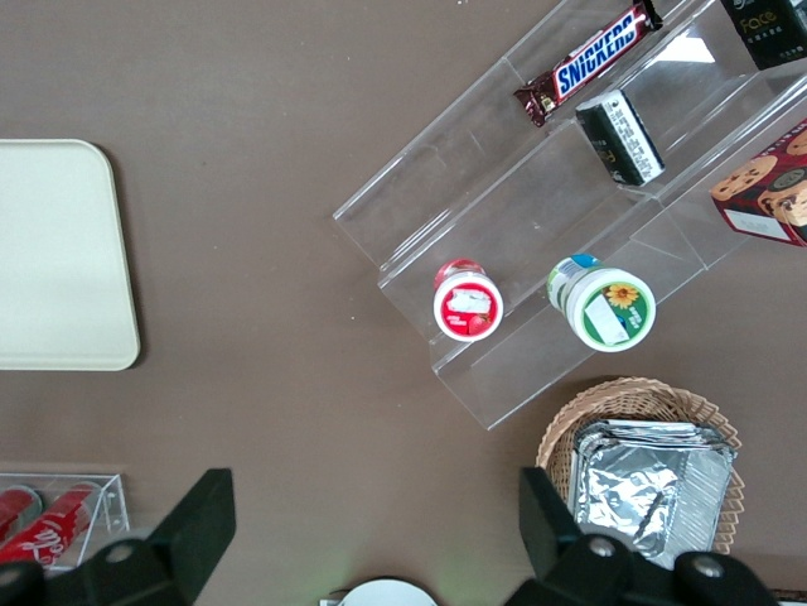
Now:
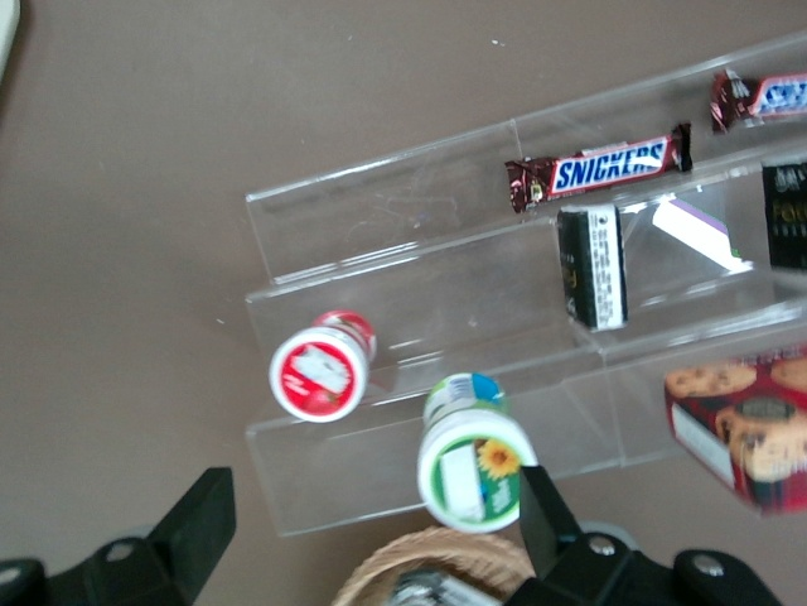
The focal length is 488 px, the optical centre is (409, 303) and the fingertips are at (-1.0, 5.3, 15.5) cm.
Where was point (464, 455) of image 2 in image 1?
[599, 302]
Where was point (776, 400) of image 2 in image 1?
[795, 167]
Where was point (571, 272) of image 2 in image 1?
[607, 151]
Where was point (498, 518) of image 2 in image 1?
[640, 331]
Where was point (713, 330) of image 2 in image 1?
[732, 140]
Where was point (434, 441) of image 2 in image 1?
[575, 305]
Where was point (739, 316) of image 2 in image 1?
[748, 120]
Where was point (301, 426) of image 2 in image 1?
[471, 347]
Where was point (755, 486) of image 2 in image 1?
[801, 229]
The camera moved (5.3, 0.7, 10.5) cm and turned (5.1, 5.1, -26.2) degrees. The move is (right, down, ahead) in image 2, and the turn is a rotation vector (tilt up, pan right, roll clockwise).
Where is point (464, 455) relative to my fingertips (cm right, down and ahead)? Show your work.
Match in image 1: (599, 302)
Lens distortion: small
Corrected for the turn = (599, 302) rotated by (-5.1, -5.1, 26.2) degrees = (526, 417)
Disparity in x = 526 - 464 = 62 px
Pixels from centre = 526 - 409 = 117 px
Depth = (focal length · move right - pixels from centre · move ahead) / disparity = (488 · 5.3 - 117 · 10.5) / 62 = (2586.4 - 1228.5) / 62 = 1357.9 / 62 = 21.9 cm
Right of the camera = (x - centre x) · depth / focal length = (464 - 409) · 21.9 / 488 = 2.5 cm
Down from the camera = (y - centre y) · depth / focal length = (455 - 303) · 21.9 / 488 = 6.8 cm
Offset = (right, down, depth) - fingertips = (2.5, 6.8, 21.9) - (-1.0, 5.3, 15.5) = (3.5, 1.5, 6.4) cm
Would the fingertips close on that exact spot? no
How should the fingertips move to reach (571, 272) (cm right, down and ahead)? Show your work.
Match in image 1: (607, 151)
Lens distortion: small, but the parallax is too slight for a reliable depth
Depth ≈ 31.0 cm
Right of the camera = (x - centre x) · depth / focal length = (571 - 409) · 31.0 / 488 = 10.3 cm
Down from the camera = (y - centre y) · depth / focal length = (272 - 303) · 31.0 / 488 = -2.0 cm
Offset = (right, down, depth) - fingertips = (10.3, -2.0, 31.0) - (-1.0, 5.3, 15.5) = (11.3, -7.3, 15.5) cm
Would the fingertips close on that exact spot? no
